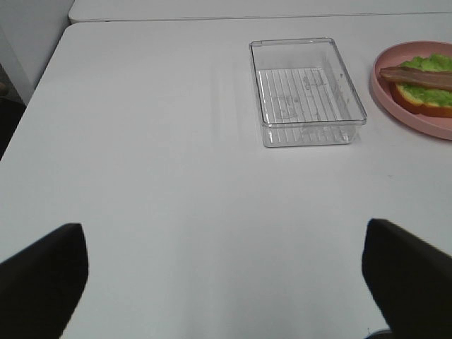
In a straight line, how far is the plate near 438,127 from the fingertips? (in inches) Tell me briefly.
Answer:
Around 17 inches to the plate near 438,127.
